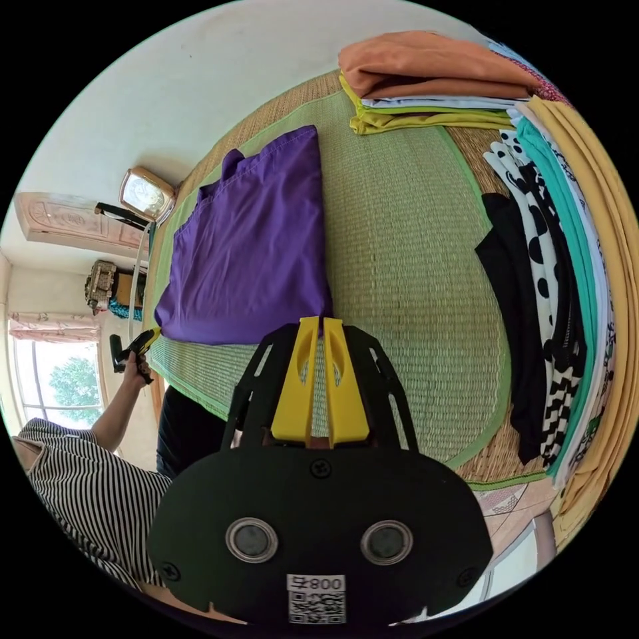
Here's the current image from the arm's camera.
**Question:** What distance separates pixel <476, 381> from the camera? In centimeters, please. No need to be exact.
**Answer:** 11cm.

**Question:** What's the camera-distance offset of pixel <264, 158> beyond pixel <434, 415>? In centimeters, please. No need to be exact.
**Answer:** 11cm.

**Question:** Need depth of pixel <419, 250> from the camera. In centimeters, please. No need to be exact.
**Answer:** 14cm.

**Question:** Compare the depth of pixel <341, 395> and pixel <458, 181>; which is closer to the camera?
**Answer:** Pixel <341, 395>.

